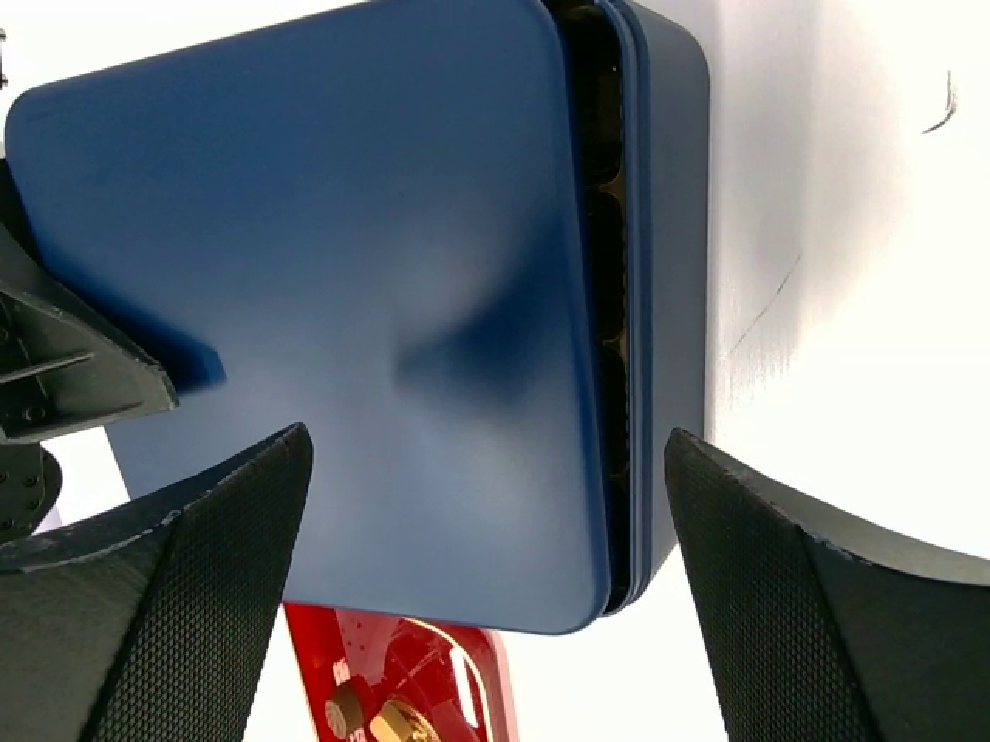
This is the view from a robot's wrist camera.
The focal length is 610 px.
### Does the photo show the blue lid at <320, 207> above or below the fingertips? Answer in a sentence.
The blue lid at <320, 207> appears above the fingertips in the photo.

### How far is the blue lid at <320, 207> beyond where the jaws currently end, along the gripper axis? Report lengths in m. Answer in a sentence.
Along the gripper's pointing direction, the blue lid at <320, 207> lies ahead of the fingertips by 0.055 metres.

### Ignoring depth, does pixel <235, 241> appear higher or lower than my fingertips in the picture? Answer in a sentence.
Pixel <235, 241> is higher in the picture.

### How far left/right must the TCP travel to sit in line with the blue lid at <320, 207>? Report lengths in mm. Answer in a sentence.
The lateral move that lines the hand up with the blue lid at <320, 207> is 45 millimetres to the left.

